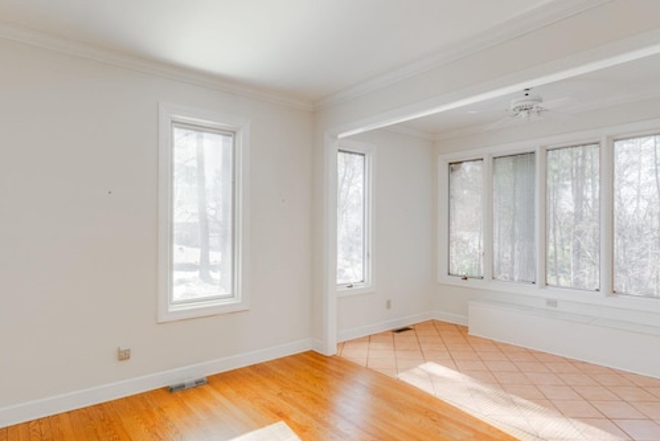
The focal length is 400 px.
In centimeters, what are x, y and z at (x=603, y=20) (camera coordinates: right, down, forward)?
(156, -114, 224)

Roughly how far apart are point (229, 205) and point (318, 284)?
1.26 metres

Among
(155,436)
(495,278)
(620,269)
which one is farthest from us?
(495,278)

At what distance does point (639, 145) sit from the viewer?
3.94 m

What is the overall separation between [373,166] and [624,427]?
142 inches

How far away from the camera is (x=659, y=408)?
282 cm

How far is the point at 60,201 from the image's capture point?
304cm

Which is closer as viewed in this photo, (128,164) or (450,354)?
(128,164)

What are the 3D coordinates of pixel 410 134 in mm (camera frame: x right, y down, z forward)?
(1127, -1182, 5540)

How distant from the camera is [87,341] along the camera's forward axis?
10.3 ft

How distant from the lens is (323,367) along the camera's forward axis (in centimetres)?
386

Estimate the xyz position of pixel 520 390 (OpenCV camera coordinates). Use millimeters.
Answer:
(1612, 1433, 3240)

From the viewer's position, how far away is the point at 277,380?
354 centimetres

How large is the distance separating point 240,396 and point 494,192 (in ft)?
13.0

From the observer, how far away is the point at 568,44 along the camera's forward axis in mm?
2385

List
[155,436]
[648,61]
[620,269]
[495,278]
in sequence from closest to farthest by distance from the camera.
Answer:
[155,436]
[648,61]
[620,269]
[495,278]

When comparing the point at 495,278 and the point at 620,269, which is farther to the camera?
the point at 495,278

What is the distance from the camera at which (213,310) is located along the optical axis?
147 inches

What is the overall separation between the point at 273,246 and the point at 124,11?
7.56ft

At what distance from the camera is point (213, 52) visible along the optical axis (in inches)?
126

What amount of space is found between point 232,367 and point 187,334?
554 millimetres

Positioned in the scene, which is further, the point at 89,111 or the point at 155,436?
the point at 89,111

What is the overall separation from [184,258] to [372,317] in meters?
2.48
